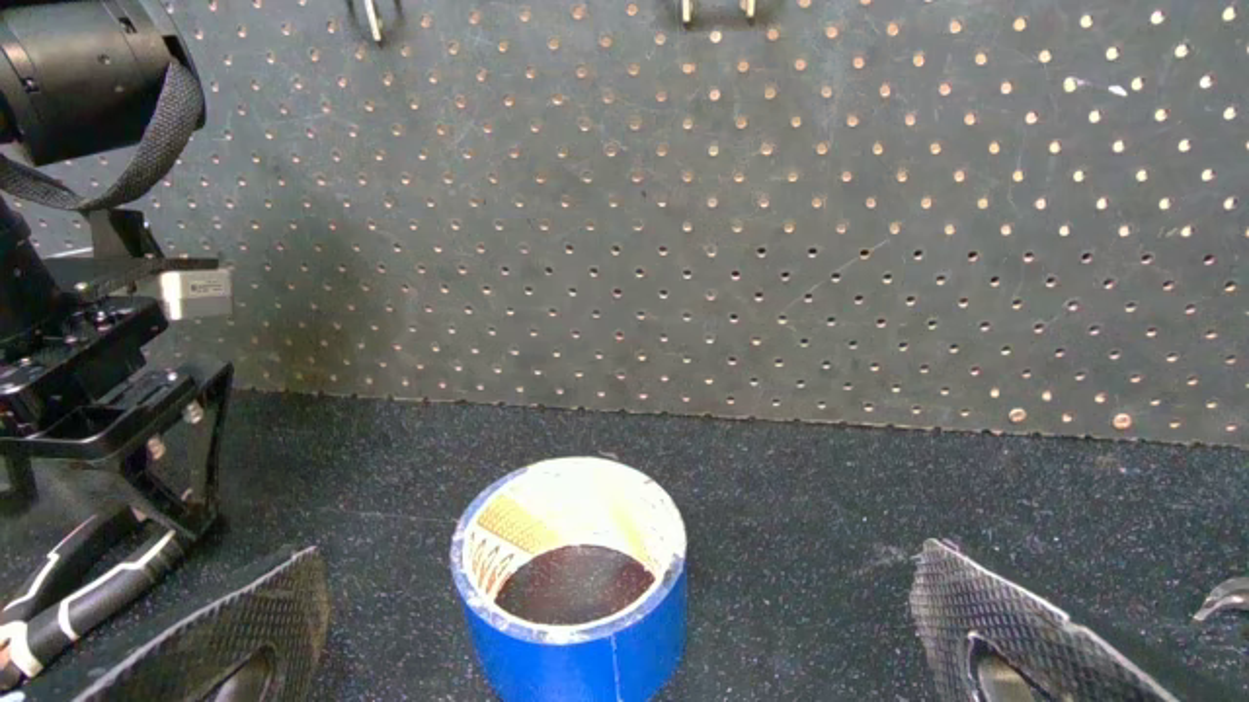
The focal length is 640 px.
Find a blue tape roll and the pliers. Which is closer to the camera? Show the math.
Blue tape roll: pixel (609, 660), depth: about 21.5 cm
Pliers: pixel (53, 613), depth: about 27.1 cm
Compare the depths: 21.5 < 27.1
Closer: blue tape roll
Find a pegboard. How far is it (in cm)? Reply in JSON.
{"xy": [865, 211], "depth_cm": 31.2}
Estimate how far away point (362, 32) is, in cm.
32.0
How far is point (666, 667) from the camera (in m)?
0.241
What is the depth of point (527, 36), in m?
0.305
